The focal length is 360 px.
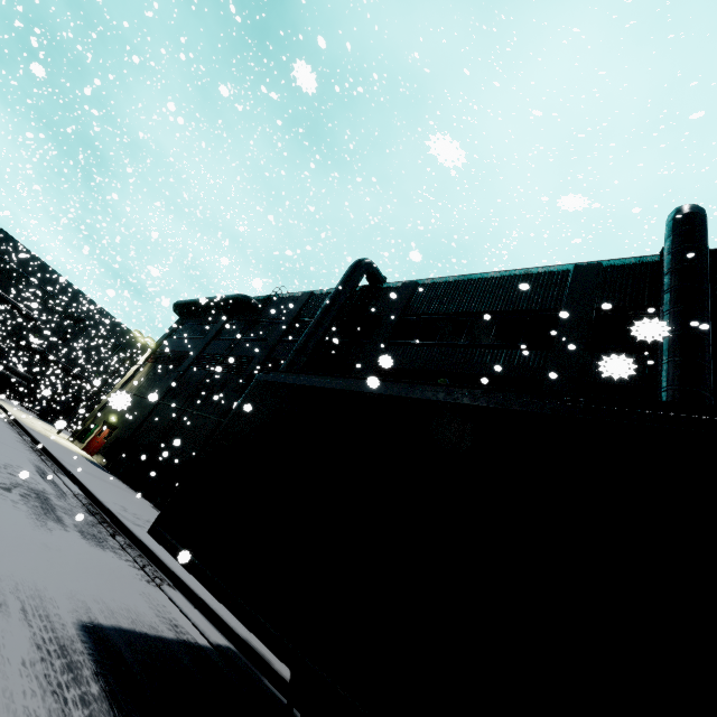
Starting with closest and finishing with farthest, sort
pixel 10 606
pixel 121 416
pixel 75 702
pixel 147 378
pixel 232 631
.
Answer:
pixel 75 702 < pixel 10 606 < pixel 232 631 < pixel 121 416 < pixel 147 378

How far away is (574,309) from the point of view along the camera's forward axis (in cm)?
1282

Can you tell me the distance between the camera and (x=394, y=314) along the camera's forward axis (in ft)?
58.3

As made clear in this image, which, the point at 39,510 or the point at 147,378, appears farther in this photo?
the point at 147,378

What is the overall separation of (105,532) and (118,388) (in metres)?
24.3

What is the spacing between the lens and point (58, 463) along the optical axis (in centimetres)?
1457

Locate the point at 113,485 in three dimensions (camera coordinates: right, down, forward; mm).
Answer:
(-11181, 5808, 16375)

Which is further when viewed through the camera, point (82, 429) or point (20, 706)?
point (82, 429)

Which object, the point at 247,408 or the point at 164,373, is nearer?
the point at 247,408

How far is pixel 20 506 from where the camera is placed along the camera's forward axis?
758 centimetres

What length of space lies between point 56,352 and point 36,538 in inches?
2065

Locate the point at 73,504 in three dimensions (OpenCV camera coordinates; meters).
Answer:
(-8.12, 4.16, 10.21)

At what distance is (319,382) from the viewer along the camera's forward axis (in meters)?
5.14

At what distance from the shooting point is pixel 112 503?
1187 cm

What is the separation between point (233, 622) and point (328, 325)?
13.0 m

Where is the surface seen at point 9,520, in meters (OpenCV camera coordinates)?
(-6.34, 2.94, 6.51)

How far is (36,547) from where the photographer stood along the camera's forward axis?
599 cm

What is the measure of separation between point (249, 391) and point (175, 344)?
27.8 meters

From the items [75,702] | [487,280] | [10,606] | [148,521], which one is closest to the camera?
[75,702]

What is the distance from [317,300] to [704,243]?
1790cm

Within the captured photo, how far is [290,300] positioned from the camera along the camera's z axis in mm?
24953

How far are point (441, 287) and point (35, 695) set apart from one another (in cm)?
1740

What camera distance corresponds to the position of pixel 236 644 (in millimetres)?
6191
